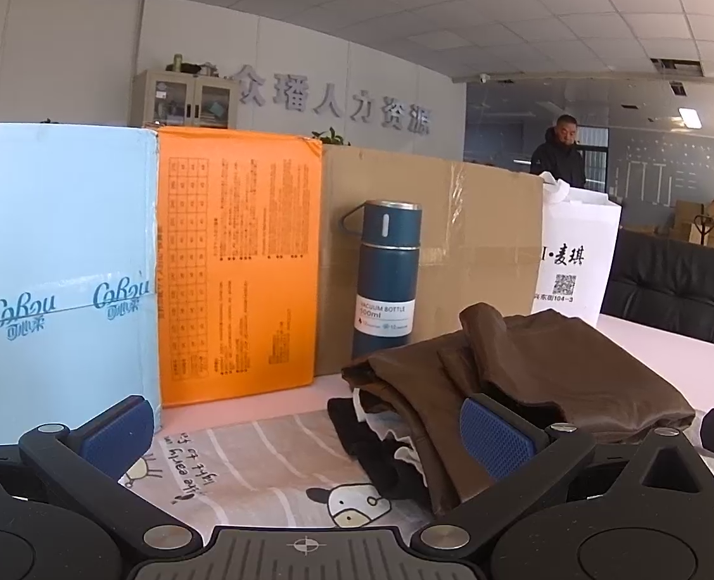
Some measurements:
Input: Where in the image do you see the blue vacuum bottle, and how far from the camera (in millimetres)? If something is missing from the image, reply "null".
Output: <386, 276>, 497 mm
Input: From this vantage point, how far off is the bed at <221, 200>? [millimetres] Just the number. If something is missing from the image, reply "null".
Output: null
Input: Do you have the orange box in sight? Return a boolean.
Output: true
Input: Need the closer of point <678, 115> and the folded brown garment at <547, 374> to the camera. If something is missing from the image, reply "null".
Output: folded brown garment at <547, 374>
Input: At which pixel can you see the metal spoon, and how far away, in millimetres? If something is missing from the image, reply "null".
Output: null
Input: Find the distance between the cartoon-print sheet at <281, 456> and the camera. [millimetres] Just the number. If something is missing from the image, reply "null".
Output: 392
